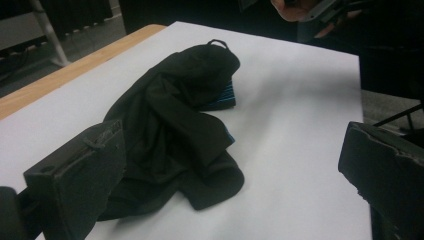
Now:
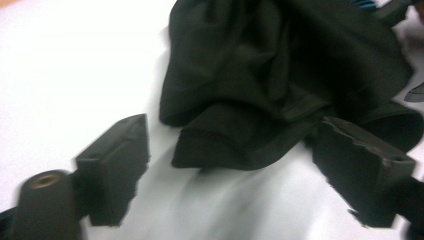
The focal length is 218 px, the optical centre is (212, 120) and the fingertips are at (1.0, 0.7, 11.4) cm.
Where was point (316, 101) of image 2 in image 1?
[178, 168]
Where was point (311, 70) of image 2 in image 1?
[179, 150]
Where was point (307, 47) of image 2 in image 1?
[175, 138]
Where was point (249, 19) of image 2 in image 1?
[143, 127]
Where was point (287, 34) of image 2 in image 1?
[163, 133]
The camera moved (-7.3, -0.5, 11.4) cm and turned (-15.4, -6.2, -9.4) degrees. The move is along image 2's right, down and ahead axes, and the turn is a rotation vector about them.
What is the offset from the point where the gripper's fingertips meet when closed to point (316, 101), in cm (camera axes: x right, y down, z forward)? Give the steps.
Match in image 1: (178, 168)
Lens distortion: small
Without the rotation = (178, 168) rotated by (15.4, 6.2, 9.4) degrees = (200, 105)
Disparity in x = 200 - 316 = -116 px
Pixels from centre = 200 - 212 = -12 px
Depth = (focal length × move right - pixels from centre × move ahead) / disparity = (218 × (-7.3) - (-12) × 11.4) / (-116) = (-1591.4 - (-136.8)) / (-116) = -1454.6 / (-116) = 12.5 cm
Right of the camera = (x - centre x) × depth / focal length = (316 - 212) × 12.5 / 218 = 6.0 cm
Down from the camera = (y - centre y) × depth / focal length = (101 - 120) × 12.5 / 218 = -1.1 cm
From the fingertips = (right, down, depth) - fingertips = (6.0, -1.1, 12.5) - (1.0, 0.7, 11.4) = (5.0, -1.8, 1.1) cm
Would the fingertips close on that exact spot? no
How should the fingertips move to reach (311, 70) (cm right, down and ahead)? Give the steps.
Match in image 1: (179, 150)
Lens distortion: small
Without the rotation = (179, 150) rotated by (15.4, 6.2, 9.4) degrees = (203, 87)
Disparity in x = 203 - 311 = -108 px
Pixels from centre = 203 - 212 = -9 px
Depth = (focal length × move right - pixels from centre × move ahead) / disparity = (218 × (-7.3) - (-9) × 11.4) / (-108) = (-1591.4 - (-102.6)) / (-108) = -1488.8 / (-108) = 13.8 cm
Right of the camera = (x - centre x) × depth / focal length = (311 - 212) × 13.8 / 218 = 6.3 cm
Down from the camera = (y - centre y) × depth / focal length = (70 - 120) × 13.8 / 218 = -3.2 cm
From the fingertips = (right, down, depth) - fingertips = (6.3, -3.2, 13.8) - (1.0, 0.7, 11.4) = (5.3, -3.9, 2.4) cm
Would the fingertips close on that exact spot? no
